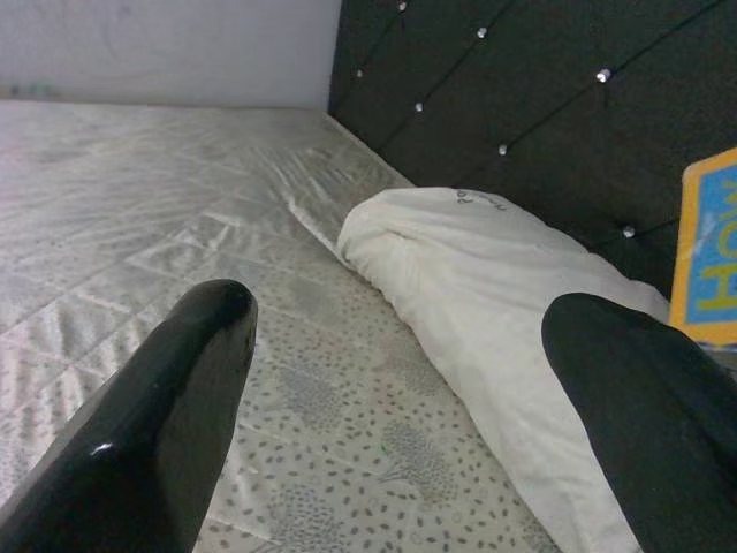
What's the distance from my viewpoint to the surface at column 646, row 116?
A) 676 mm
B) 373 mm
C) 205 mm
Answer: A
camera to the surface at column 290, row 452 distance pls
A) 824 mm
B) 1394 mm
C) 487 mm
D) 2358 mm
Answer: C
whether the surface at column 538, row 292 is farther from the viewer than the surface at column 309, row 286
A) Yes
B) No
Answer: B
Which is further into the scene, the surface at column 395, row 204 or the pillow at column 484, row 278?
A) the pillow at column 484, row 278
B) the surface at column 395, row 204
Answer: B
